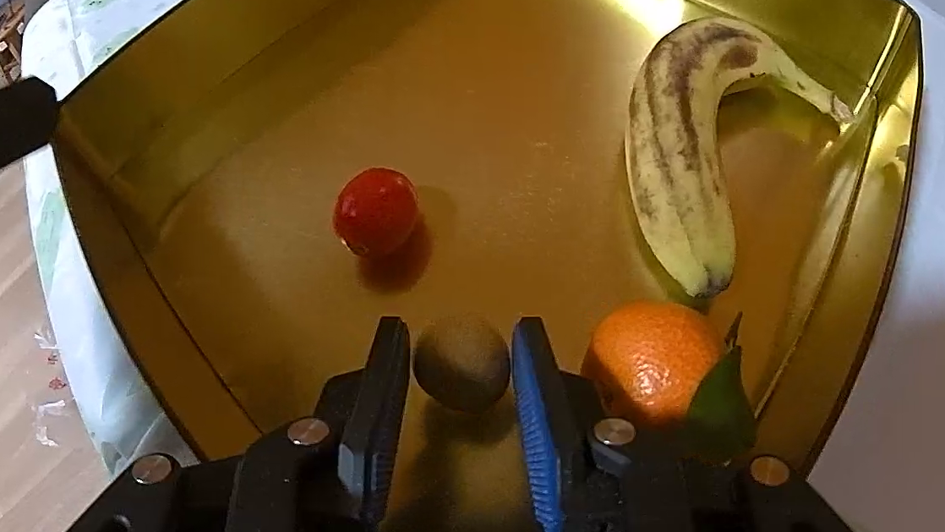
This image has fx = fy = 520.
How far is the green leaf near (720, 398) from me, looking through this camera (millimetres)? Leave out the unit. 96
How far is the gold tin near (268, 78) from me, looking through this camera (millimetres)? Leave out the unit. 245
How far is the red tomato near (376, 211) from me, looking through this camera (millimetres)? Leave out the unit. 162
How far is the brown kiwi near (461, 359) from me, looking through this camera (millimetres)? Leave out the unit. 113
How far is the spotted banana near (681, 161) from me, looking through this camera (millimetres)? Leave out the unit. 147
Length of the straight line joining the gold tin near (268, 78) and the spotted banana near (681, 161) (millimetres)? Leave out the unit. 196
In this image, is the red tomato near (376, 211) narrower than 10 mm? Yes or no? No.
